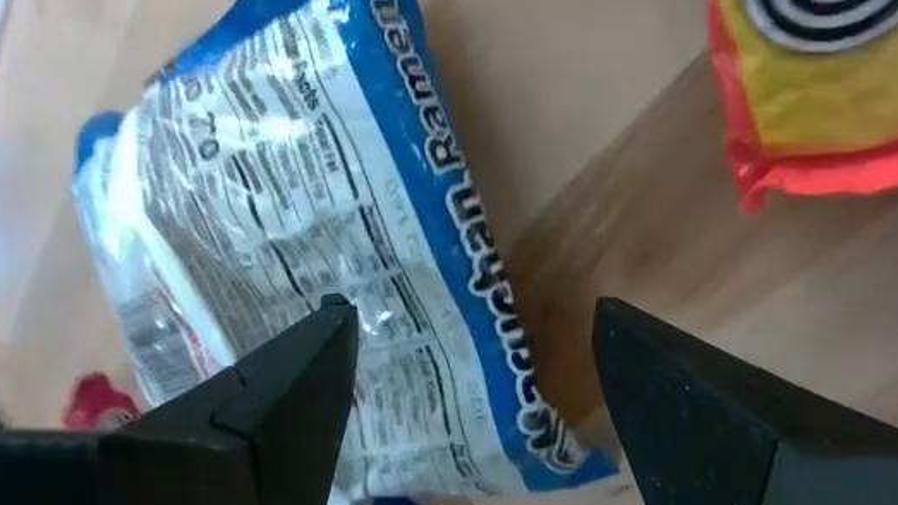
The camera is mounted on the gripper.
| in-plane offset from the tool axis to the blue-and-white Maruchan ramen packet at (311, 239) | Left: 36 millimetres, up: 11 millimetres |
| lateral and vertical end effector move to the orange-yellow packet at (850, 50) | Right: 48 millimetres, up: 52 millimetres |
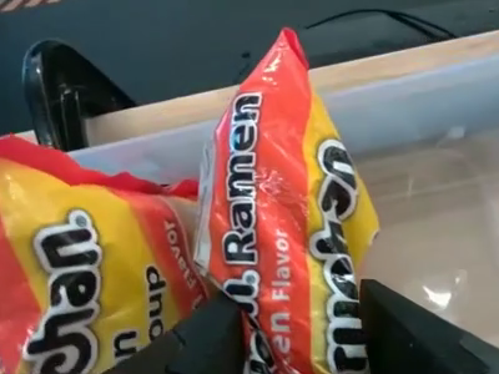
| in-plane offset from the tool axis to the orange Maruchan packet at (288, 237) | Left: 6 millimetres, up: 23 millimetres |
